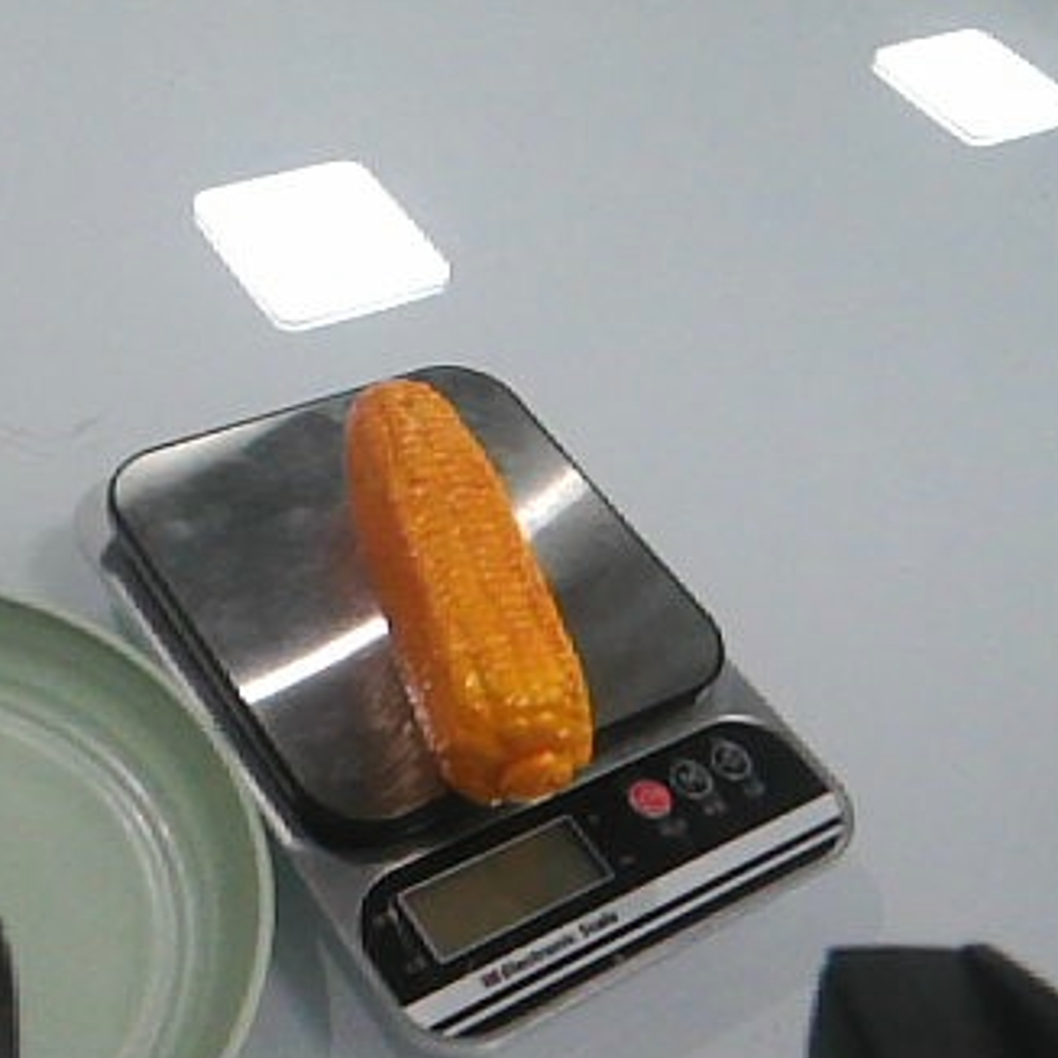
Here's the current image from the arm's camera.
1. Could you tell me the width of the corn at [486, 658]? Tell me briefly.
The corn at [486, 658] measures 4.1 cm across.
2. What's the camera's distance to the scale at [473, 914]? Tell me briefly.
The range from the camera to the scale at [473, 914] is 39.2 cm.
